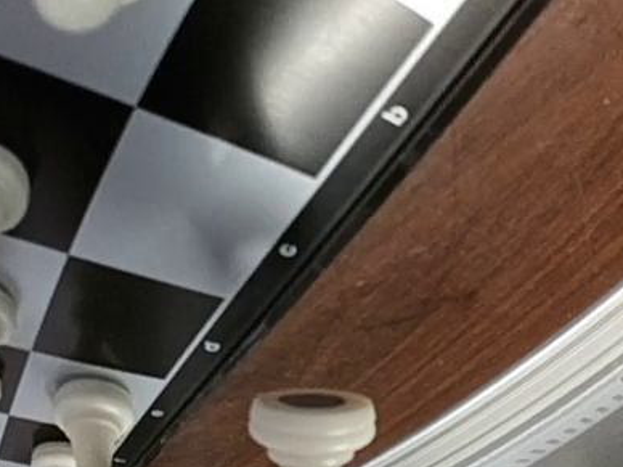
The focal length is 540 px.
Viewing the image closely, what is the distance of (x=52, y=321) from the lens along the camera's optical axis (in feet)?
0.320

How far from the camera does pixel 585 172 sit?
0.413 feet

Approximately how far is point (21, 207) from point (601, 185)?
5.29 inches

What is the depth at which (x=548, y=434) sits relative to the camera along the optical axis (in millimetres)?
255

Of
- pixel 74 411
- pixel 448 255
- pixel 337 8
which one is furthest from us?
pixel 448 255

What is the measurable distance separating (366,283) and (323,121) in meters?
0.064

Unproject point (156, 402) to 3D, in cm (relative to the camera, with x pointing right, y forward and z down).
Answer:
(-3.8, 12.5, 4.1)

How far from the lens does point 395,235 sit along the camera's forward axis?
0.126 m

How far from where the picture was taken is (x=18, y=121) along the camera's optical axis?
0.223ft

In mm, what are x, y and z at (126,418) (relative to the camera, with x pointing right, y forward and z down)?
(-42, 115, 43)

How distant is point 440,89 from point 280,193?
3.1cm

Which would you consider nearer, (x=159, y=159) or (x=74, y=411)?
(x=159, y=159)

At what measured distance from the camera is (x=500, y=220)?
0.429ft

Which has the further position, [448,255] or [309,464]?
[448,255]

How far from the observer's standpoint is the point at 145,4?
0.062 meters

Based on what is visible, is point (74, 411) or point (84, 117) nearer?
point (84, 117)

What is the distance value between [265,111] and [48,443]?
0.112 meters

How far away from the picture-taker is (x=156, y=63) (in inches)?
2.67

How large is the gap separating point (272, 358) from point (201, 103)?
9.4 cm

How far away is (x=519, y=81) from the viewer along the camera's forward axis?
10.2 cm

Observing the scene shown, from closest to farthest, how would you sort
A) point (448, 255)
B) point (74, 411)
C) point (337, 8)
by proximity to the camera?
point (337, 8)
point (74, 411)
point (448, 255)

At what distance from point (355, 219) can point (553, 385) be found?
0.551ft

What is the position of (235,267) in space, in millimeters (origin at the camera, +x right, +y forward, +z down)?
(-14, 98, 6)
